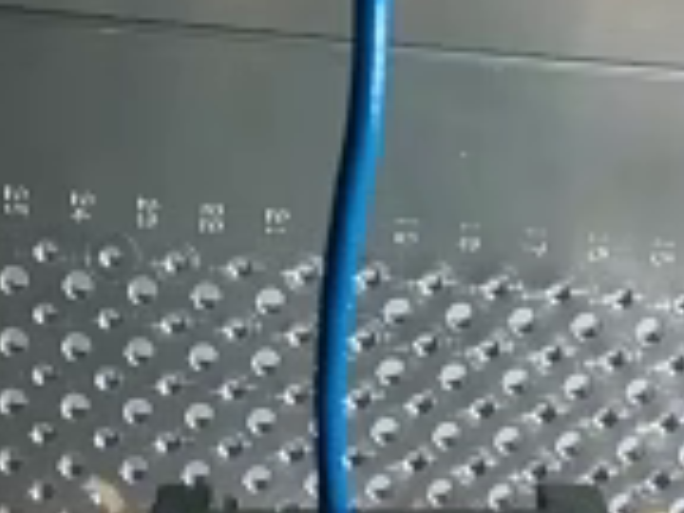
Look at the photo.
**Question:** What's the distance from my viewpoint to the spot at pixel (263, 472)? In meters, please. Roughly is fine.
**Answer:** About 0.46 m

**Question:** At what distance from the camera does the spot at pixel (159, 282) appear? In meters, please. Roughly is fine.
**Answer:** About 0.45 m

**Question:** Straight-line distance, the spot at pixel (159, 282) to the spot at pixel (263, 391)? In meters, please. Roughly is fine.
**Answer:** About 0.05 m

